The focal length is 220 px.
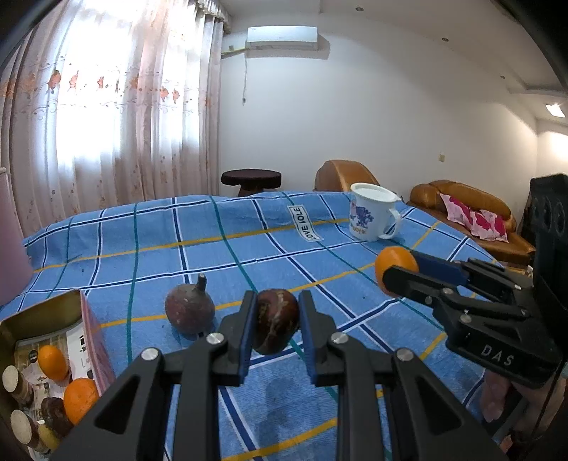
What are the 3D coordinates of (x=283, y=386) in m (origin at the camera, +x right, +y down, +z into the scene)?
(0.005, 0.117, 0.149)

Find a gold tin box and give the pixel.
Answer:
[22,326]

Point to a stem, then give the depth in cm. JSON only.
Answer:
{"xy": [202, 283], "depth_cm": 18.7}

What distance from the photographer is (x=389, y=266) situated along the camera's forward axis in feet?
0.461

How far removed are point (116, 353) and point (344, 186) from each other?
1.341 m

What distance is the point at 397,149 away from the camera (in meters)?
2.155

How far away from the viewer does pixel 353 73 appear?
1.819m

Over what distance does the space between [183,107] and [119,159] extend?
3.009ft

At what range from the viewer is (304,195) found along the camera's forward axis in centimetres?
46.0

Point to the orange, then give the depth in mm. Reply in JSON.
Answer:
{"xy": [395, 264], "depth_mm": 140}

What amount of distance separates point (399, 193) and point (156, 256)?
9.065ft

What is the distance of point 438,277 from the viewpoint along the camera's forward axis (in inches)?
5.30

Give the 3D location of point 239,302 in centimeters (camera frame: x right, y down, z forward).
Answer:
(-4.3, 6.8, 23.8)

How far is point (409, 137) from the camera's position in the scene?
6.769ft

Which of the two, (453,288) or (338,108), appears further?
(338,108)

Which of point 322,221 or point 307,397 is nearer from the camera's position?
point 307,397

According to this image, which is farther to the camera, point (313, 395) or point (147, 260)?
point (147, 260)

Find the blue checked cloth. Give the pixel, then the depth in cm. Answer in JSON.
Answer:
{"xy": [159, 240], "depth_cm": 32.9}

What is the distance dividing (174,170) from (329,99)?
1.818 m

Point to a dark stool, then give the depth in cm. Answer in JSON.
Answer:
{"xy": [251, 179], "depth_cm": 197.1}

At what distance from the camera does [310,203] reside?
0.448m

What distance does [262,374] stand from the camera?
6.22 inches

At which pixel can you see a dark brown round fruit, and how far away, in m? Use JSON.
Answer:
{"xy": [276, 326], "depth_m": 0.107}
